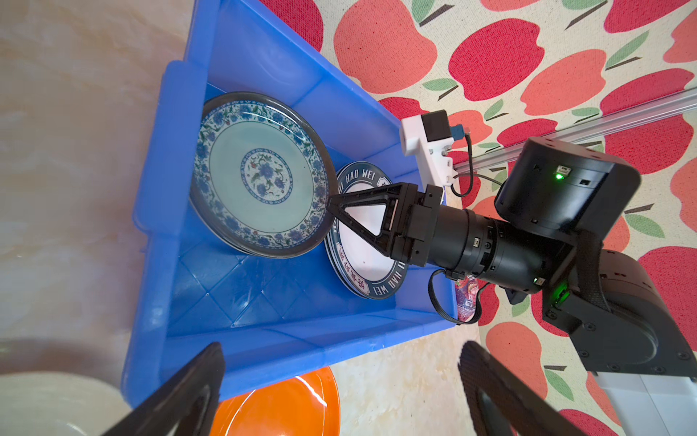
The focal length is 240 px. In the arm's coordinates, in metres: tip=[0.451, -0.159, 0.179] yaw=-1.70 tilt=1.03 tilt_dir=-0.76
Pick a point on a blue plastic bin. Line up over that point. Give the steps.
Blue plastic bin: pixel (204, 309)
Where the gripper would land: (204, 323)
Offset right in the picture: about 0.000 m
Offset up in the picture: about 0.010 m
Picture right, in the arm's axes = (cos(yaw), sin(yaw)) = (cos(-1.70), sin(-1.70)) = (-0.129, -0.992)
Picture up, in the arm's axes = (-sin(yaw), cos(yaw)) = (0.992, -0.129)
Move = offset right * picture right + offset up * picture up = 0.000 * (-0.129, -0.992) + 0.010 * (0.992, -0.129) = (0.010, -0.001) m
Target = tip + move = (0.451, -0.159) + (0.010, -0.001) = (0.461, -0.160) m
Length of the move = sqrt(0.010^2 + (-0.001)^2) = 0.010 m
Already lined up (within 0.02 m)? 0.010 < 0.02, so yes
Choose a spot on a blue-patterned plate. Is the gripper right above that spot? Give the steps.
Blue-patterned plate: pixel (265, 176)
Where the gripper would land: (204, 323)
Offset right in the picture: about 0.030 m
Offset up in the picture: about 0.127 m
Picture right, in the arm's axes = (cos(yaw), sin(yaw)) = (cos(-1.70), sin(-1.70)) = (-0.129, -0.992)
Picture up, in the arm's axes = (-sin(yaw), cos(yaw)) = (0.992, -0.129)
Move = offset right * picture right + offset up * picture up = 0.030 * (-0.129, -0.992) + 0.127 * (0.992, -0.129) = (0.122, -0.046) m
Target = tip + move = (0.451, -0.159) + (0.122, -0.046) = (0.573, -0.205) m
Length of the move = sqrt(0.122^2 + (-0.046)^2) = 0.130 m
Lined up (within 0.02 m)? 0.130 >= 0.02, so no
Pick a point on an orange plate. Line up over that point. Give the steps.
Orange plate: pixel (294, 407)
Where the gripper would land: (204, 323)
Offset right in the picture: about 0.097 m
Offset up in the picture: about -0.081 m
Picture right, in the arm's axes = (cos(yaw), sin(yaw)) = (cos(-1.70), sin(-1.70)) = (-0.129, -0.992)
Picture up, in the arm's axes = (-sin(yaw), cos(yaw)) = (0.992, -0.129)
Move = offset right * picture right + offset up * picture up = 0.097 * (-0.129, -0.992) + (-0.081) * (0.992, -0.129) = (-0.093, -0.086) m
Target = tip + move = (0.451, -0.159) + (-0.093, -0.086) = (0.358, -0.245) m
Length of the move = sqrt((-0.093)^2 + (-0.086)^2) = 0.127 m
Already lined up (within 0.02 m)? 0.127 >= 0.02, so no
